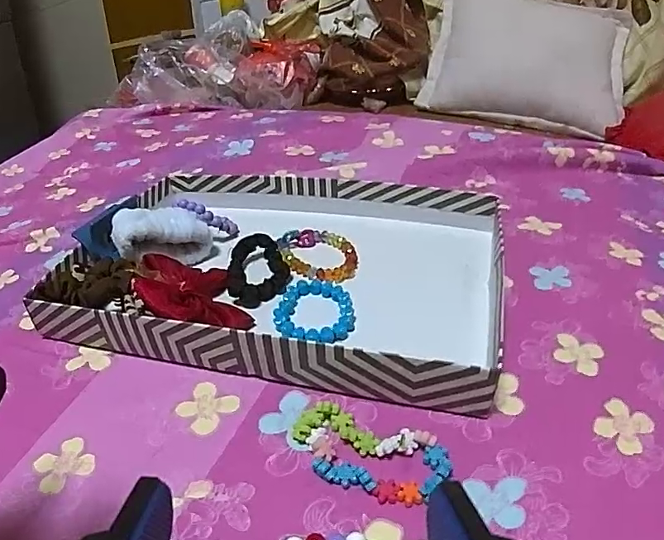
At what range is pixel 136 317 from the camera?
0.296 metres

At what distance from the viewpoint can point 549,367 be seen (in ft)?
0.971

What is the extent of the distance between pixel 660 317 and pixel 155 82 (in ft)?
3.171

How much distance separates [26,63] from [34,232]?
1.562 metres

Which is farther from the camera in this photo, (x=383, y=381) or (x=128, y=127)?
(x=128, y=127)

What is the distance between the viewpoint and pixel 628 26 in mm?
877

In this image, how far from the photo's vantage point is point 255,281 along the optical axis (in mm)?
388

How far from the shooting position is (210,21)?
4.286ft

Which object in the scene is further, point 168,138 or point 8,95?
point 8,95

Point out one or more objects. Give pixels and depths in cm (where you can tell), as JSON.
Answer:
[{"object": "striped tray", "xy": [252, 363], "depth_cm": 28.9}, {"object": "flower-bead bracelet", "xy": [372, 454]}]

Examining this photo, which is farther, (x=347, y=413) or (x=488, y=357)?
(x=488, y=357)

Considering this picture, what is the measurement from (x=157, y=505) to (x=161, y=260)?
0.290 metres

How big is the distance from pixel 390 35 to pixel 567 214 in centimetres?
67.2

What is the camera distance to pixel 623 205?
0.509 m

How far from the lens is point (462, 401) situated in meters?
0.259

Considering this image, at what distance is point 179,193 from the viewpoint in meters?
0.511

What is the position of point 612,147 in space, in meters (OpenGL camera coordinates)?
(0.401, 0.190, -0.636)

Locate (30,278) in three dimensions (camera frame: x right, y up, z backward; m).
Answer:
(-0.288, 0.002, -0.425)
